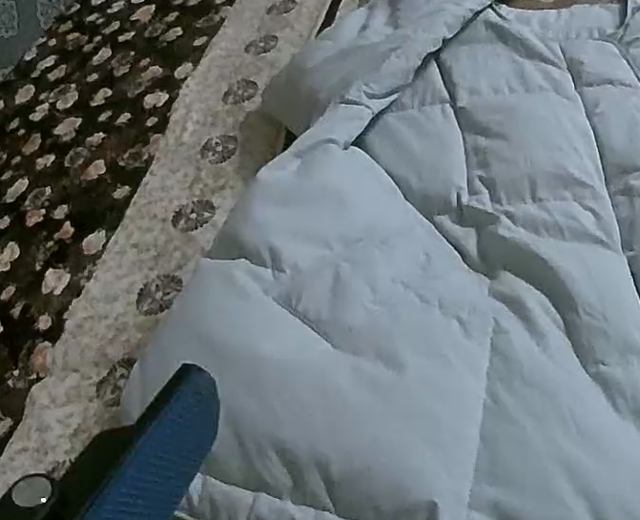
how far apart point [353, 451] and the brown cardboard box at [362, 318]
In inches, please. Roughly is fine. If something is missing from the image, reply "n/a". n/a
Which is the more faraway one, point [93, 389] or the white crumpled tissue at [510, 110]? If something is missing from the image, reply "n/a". n/a
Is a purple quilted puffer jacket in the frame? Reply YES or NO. NO
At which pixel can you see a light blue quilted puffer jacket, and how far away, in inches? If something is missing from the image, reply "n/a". [553, 264], 13in
